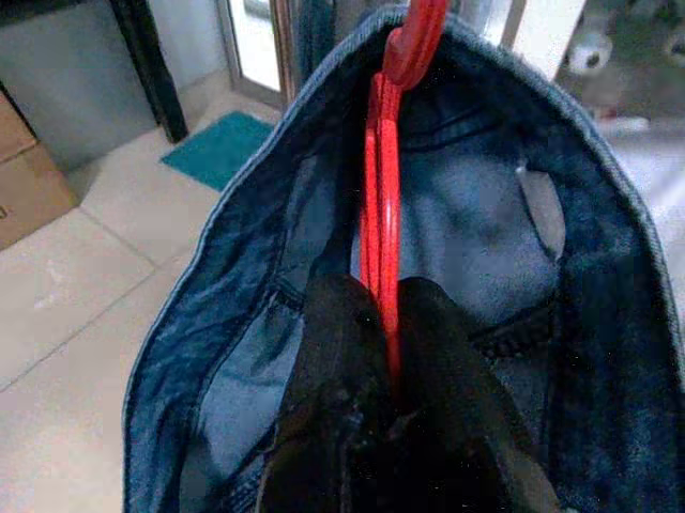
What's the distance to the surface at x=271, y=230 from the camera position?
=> 12.4 centimetres
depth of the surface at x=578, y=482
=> 10.8 centimetres
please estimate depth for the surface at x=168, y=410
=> 15.3 centimetres
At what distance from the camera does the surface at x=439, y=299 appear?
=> 7.9 centimetres
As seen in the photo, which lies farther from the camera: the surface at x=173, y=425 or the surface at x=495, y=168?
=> the surface at x=173, y=425
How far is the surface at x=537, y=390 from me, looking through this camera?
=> 11.9 centimetres
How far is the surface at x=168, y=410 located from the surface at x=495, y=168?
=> 13.4 centimetres
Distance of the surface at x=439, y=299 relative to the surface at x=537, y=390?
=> 6.1 centimetres
